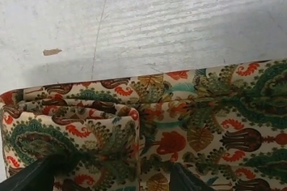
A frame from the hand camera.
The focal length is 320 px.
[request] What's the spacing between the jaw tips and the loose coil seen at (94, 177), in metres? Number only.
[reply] 0.015
